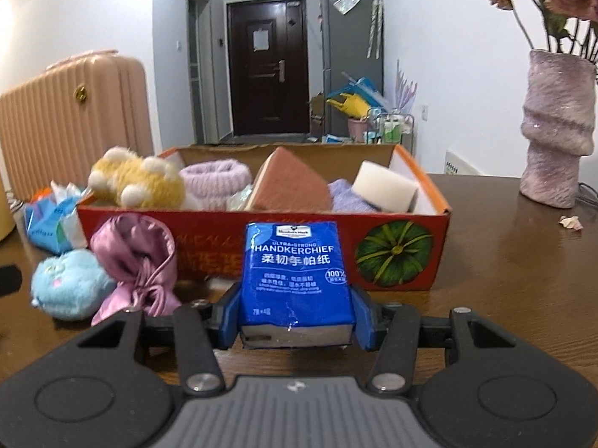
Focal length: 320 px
1. In a nearest-first ordering of the white sponge and the tissue pack by distance from the camera, would placing the tissue pack first be correct or wrong?
Correct.
2. If someone said the tissue pack is nearer the camera than the white sponge, would they be right or wrong?
Right.
3. Numbering the items starting from the image's left edge, which gets number 1, the tissue pack or the white sponge?
The tissue pack.
4. If the image is turned a quarter turn counterclockwise, does the tissue pack end up higher or lower than the white sponge?
Lower.
